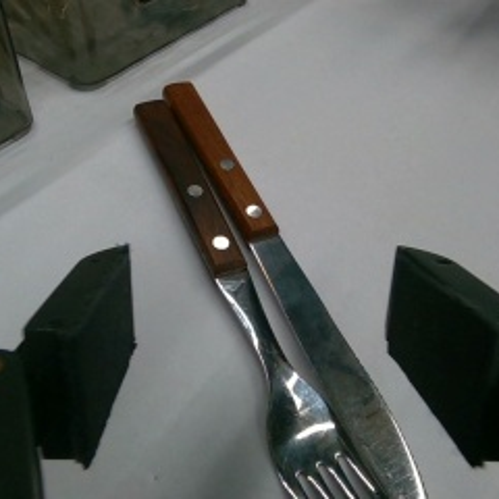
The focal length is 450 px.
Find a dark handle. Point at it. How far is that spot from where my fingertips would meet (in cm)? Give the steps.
Where the fingertips would meet: pixel (263, 275), depth ~ 11.2 cm
Dark handle: pixel (181, 167), depth ~ 18.1 cm
Forward = object depth - fingertip depth = 18.1 - 11.2 = 6.9 cm
Right of the fingertips ~ -2.6 cm
Down from the fingertips ~ -3.9 cm
Straight-line distance = sqrt(forward**2 + right**2 + down**2) = sqrt(6.9**2 + (-2.6)**2 + (-3.9)**2) = 8.3 cm
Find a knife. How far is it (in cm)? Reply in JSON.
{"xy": [350, 389], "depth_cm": 13.4}
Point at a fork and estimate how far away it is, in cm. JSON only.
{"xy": [319, 473], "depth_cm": 12.2}
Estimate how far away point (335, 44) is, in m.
0.275
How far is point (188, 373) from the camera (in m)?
0.138
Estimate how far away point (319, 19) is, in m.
0.294
